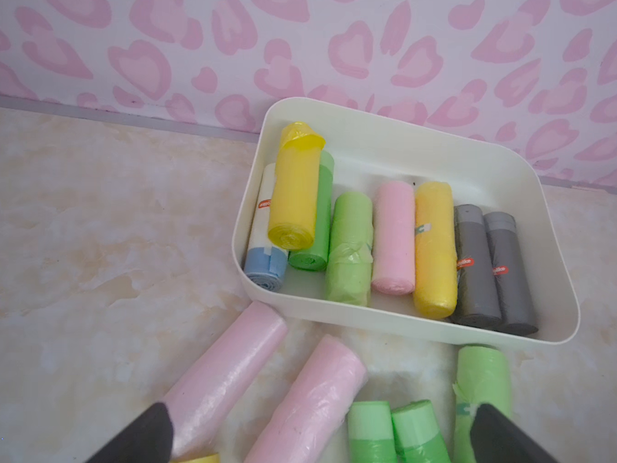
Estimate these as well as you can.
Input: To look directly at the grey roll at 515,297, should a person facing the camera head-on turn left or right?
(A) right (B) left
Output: B
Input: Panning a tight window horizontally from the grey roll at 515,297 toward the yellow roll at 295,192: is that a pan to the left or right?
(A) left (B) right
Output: A
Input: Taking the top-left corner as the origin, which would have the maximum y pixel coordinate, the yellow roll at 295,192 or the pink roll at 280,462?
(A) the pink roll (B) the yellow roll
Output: A
